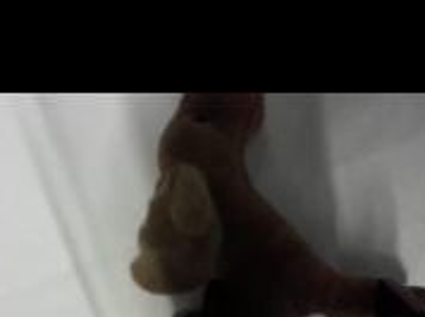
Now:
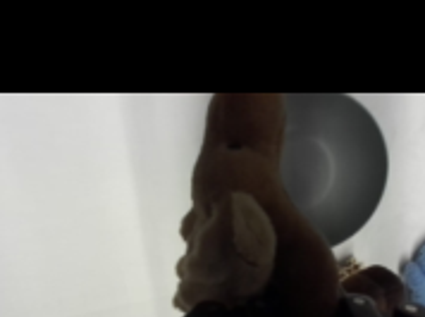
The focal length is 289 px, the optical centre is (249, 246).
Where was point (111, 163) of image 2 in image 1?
out of view
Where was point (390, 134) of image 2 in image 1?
out of view
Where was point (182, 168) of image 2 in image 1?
out of view
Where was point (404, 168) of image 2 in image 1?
out of view
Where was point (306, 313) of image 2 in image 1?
moved
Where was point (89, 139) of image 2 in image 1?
out of view
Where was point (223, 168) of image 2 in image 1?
moved
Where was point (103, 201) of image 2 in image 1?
out of view
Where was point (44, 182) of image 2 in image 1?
out of view
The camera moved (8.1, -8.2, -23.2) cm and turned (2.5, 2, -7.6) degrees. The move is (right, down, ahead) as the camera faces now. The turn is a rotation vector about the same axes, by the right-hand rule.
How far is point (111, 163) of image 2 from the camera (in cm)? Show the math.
Match in image 1: out of view, so can't triangulate
Depth by eye ~ 37.0 cm
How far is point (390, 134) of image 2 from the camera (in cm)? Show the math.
Match in image 1: out of view, so can't triangulate
Depth by eye ~ 36.5 cm
